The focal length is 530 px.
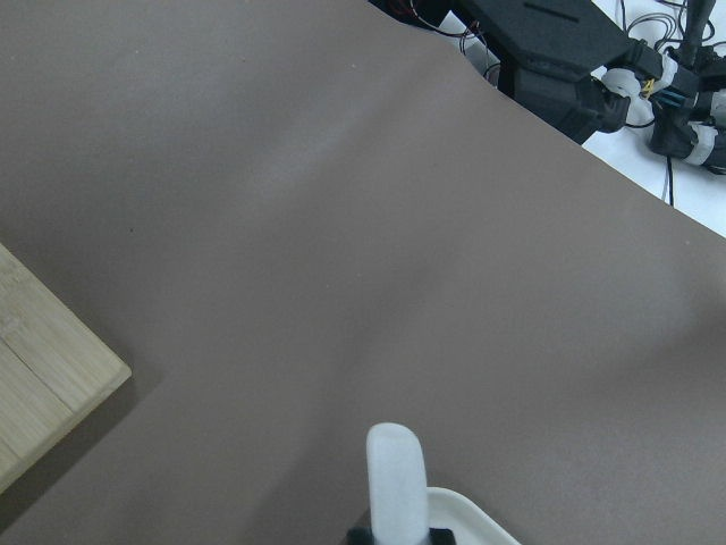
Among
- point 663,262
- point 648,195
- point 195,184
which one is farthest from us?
point 648,195

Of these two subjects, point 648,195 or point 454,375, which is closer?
point 454,375

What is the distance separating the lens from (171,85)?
385mm

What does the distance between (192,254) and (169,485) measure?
135mm

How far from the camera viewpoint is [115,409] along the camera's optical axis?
285 millimetres

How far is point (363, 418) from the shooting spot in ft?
0.994

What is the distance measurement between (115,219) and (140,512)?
0.572 ft

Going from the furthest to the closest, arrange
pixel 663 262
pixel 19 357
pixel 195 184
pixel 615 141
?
pixel 615 141 → pixel 663 262 → pixel 195 184 → pixel 19 357

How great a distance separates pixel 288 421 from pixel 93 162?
8.41 inches

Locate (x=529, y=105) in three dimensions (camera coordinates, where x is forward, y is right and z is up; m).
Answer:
(0.432, 0.135, 0.139)

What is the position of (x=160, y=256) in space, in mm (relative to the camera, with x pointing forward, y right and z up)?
(327, -126, 12)

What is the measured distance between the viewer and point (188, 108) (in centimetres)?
37.9

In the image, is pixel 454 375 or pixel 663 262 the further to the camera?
pixel 663 262

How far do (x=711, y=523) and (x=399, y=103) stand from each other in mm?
345

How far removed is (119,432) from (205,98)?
0.779 ft

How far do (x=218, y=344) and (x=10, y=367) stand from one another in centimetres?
10.5

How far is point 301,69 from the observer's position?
411mm

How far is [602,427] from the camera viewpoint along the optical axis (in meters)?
0.321

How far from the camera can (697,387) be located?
1.122 ft

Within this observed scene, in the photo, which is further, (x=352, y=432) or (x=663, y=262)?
(x=663, y=262)

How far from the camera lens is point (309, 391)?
0.305 m

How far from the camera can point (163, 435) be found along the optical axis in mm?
283

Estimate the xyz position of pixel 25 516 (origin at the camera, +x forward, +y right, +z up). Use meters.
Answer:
(0.257, -0.166, -0.118)
